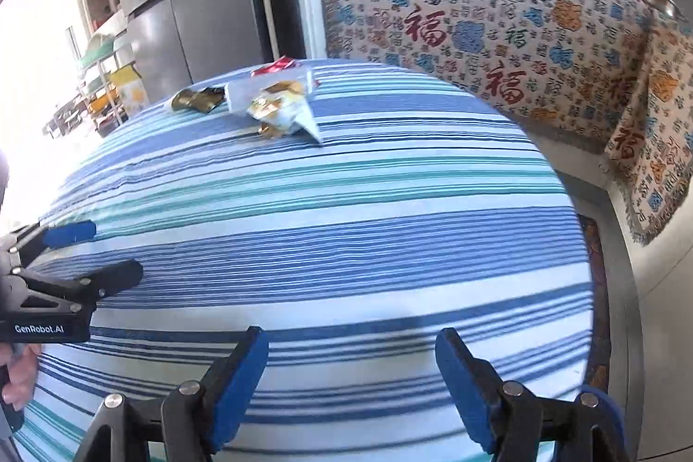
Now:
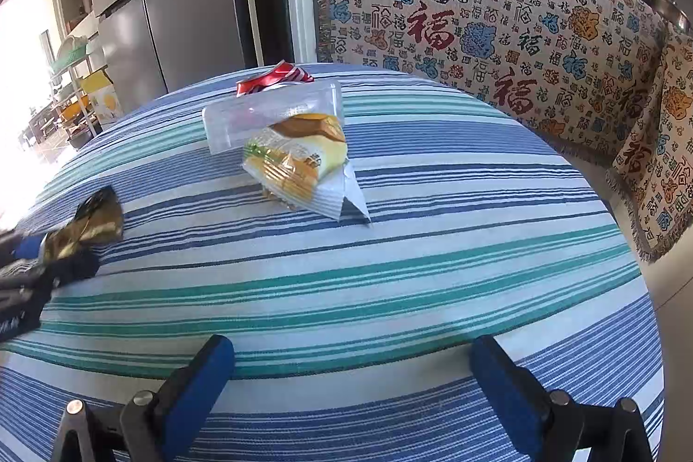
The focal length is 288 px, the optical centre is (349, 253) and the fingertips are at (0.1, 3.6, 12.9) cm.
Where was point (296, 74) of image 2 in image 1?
[293, 64]
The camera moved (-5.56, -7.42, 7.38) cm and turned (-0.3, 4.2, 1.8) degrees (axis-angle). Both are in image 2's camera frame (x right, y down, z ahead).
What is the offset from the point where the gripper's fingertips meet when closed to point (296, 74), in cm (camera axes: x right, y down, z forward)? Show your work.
In image 1: (293, 64)
Lens distortion: too large to triangulate
Depth by eye ≈ 22.4 cm
Right of the camera ≈ -4.9 cm
Down from the camera ≈ -16.4 cm
From the fingertips = (right, down, depth) - fingertips = (-4.9, -16.4, 22.4) - (0.1, 3.6, 12.9) = (-5.0, -20.0, 9.5) cm
If I closed now, would that point be between the fingertips? no
